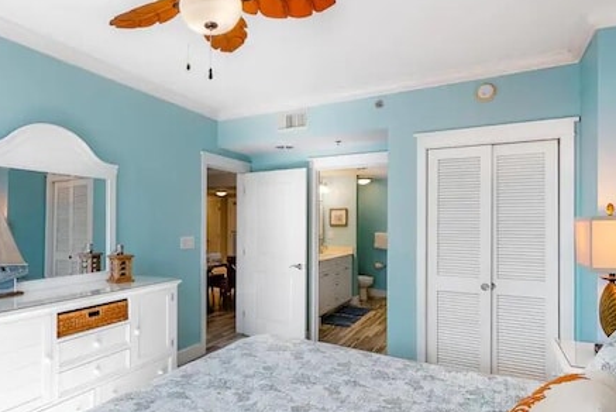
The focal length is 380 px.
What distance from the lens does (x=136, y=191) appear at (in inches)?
131

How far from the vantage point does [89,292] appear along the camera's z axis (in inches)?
98.3

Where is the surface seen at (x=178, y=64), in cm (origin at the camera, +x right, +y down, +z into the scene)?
(-98, -107, 302)

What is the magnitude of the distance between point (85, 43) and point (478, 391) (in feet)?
10.3

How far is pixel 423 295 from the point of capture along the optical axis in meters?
3.19

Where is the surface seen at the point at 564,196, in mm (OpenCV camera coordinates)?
(1904, -63, 2774)

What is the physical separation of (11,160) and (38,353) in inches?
47.0

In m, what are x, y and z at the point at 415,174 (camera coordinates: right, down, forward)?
(0.93, -0.26, 3.28)

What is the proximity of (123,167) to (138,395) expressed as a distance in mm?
2192

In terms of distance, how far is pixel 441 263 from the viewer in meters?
3.17

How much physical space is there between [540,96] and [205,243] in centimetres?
330

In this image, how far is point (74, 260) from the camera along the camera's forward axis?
282 centimetres

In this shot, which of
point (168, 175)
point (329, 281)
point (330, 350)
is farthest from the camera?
point (329, 281)

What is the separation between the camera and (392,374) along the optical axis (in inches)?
68.1

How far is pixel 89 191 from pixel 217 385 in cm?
203

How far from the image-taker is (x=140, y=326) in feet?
8.88

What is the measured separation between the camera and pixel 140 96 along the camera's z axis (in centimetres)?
341

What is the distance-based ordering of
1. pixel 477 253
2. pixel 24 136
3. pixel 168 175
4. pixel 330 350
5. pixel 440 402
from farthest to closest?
pixel 168 175 > pixel 477 253 > pixel 24 136 > pixel 330 350 > pixel 440 402

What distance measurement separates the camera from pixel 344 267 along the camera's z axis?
6.03 meters

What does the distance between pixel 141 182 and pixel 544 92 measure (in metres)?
3.32

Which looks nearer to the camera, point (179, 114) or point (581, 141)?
point (581, 141)

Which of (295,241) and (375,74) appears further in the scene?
(295,241)

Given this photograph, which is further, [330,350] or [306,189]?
[306,189]
